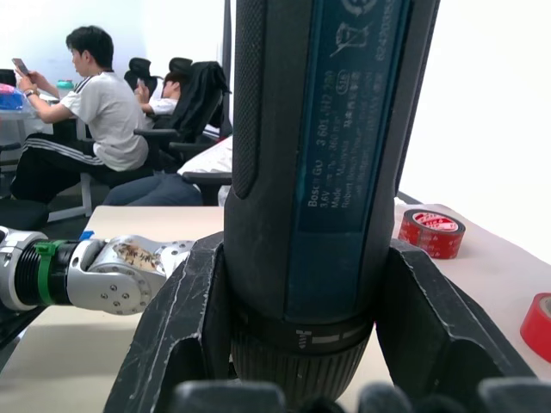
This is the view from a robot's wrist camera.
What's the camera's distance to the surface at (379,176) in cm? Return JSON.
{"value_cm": 6.1}
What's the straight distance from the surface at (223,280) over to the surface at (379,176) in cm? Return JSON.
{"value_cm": 3.9}
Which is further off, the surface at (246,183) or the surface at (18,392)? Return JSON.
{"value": "surface at (18,392)"}
